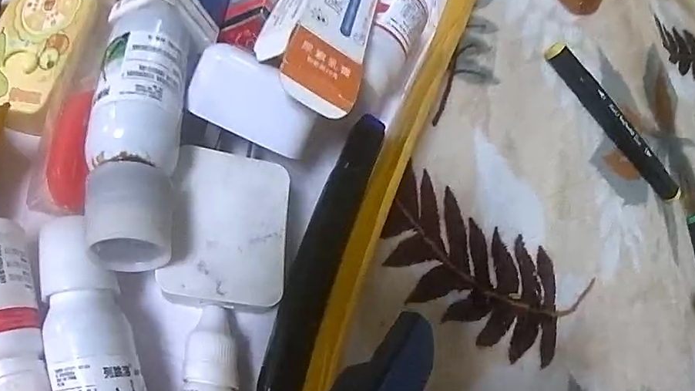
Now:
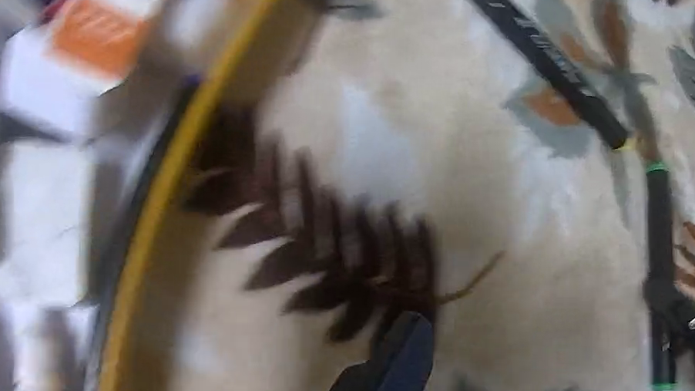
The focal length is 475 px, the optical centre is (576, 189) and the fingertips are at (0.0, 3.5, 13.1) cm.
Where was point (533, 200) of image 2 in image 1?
[613, 238]
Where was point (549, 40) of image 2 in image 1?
[618, 109]
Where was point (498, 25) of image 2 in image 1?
[578, 95]
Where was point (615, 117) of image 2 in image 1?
[666, 173]
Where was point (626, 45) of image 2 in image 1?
[672, 113]
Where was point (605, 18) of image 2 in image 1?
[654, 91]
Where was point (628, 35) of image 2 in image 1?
[673, 105]
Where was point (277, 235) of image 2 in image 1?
[432, 257]
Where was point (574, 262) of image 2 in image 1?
[643, 289]
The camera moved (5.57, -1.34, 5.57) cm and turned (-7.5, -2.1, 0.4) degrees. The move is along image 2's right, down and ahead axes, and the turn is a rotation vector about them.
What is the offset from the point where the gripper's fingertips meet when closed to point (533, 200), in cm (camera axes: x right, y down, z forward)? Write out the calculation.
In image 1: (613, 238)
Lens distortion: small
Corrected for the turn = (613, 238) rotated by (7.5, 2.1, -0.4) degrees = (630, 175)
Shift in x = 630 − 533 = 97 px
Pixels from centre = 630 − 576 = 54 px
Depth = (focal length × move right − pixels from centre × move ahead) ÷ shift = (475 × 5.57 − 54 × 5.57) ÷ 97 = (2645.75 − 300.78) ÷ 97 = 2344.97 ÷ 97 = 24.2 cm
Right of the camera = (x − centre x) × depth ÷ focal length = (533 − 576) × 24.2 ÷ 475 = -2.2 cm
Down from the camera = (y − centre y) × depth ÷ focal length = (200 − 189) × 24.2 ÷ 475 = 0.6 cm
Offset = (right, down, depth) − fingertips = (-2.2, 0.6, 24.2) − (0.0, 3.5, 13.1) = (-2.2, -2.9, 11.1) cm
Is that point where the fingertips would close? no
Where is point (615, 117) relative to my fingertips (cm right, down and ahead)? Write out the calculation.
In image 1: (666, 173)
Lens distortion: small
Corrected for the turn = (666, 173) rotated by (7.5, 2.1, -0.4) degrees = (685, 109)
Shift in x = 685 − 615 = 70 px
Pixels from centre = 685 − 576 = 109 px
Depth = (focal length × move right − pixels from centre × move ahead) ÷ shift = (475 × 5.57 − 109 × 5.57) ÷ 70 = (2645.75 − 607.13) ÷ 70 = 2038.62 ÷ 70 = 29.1 cm
Right of the camera = (x − centre x) × depth ÷ focal length = (615 − 576) × 29.1 ÷ 475 = 2.4 cm
Down from the camera = (y − centre y) × depth ÷ focal length = (117 − 189) × 29.1 ÷ 475 = -4.4 cm
Offset = (right, down, depth) − fingertips = (2.4, -4.4, 29.1) − (0.0, 3.5, 13.1) = (2.4, -7.9, 16.0) cm
Is that point where the fingertips would close? no
